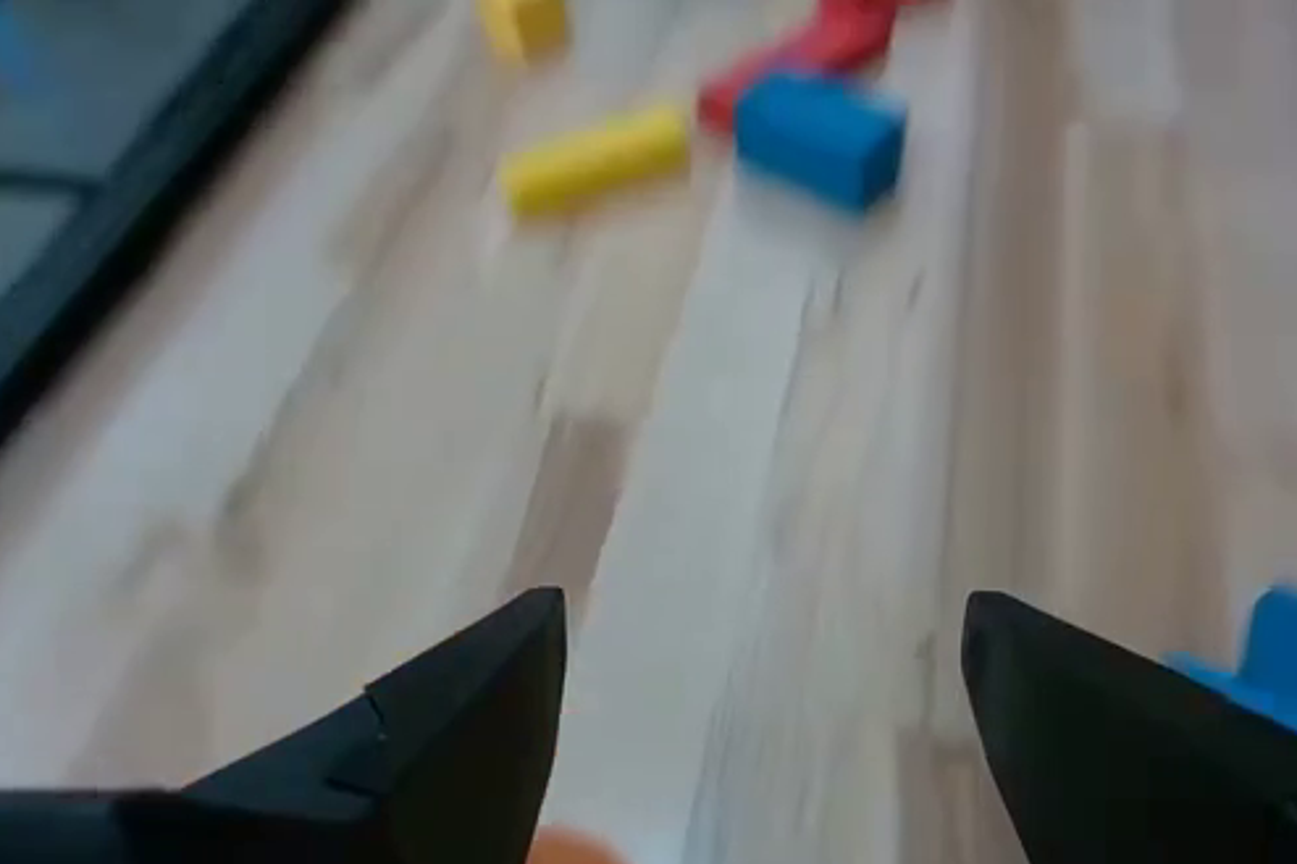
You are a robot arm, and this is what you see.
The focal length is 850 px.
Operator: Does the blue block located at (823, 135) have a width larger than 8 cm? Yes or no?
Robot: No
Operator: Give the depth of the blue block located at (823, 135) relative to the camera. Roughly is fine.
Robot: Looks like 0.31 m.
